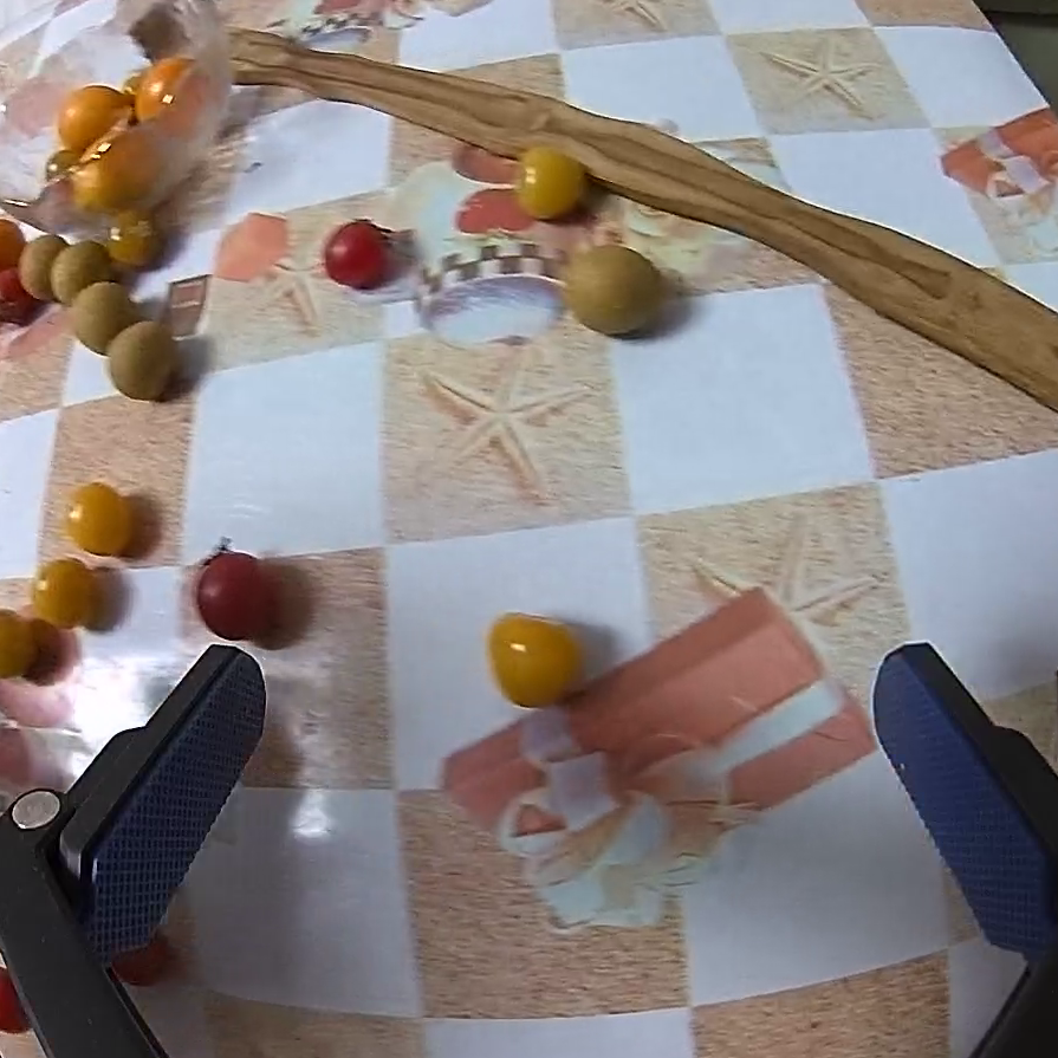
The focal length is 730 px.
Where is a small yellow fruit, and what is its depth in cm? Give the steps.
Position in the image: (534, 654)
Opposite edges: (489, 660), (582, 660)
Span in pixels = 582 - 489 = 93 px
Physical span ~ 2.1 cm
Distance from the camera = focal length * physical span / span in pixels = 730 * 2.1 / 93 = 16.5 cm
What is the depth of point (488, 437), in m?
0.198
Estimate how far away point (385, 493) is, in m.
0.194
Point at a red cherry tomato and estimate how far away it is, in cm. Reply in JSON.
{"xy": [357, 254], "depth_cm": 21.1}
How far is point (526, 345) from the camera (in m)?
0.208
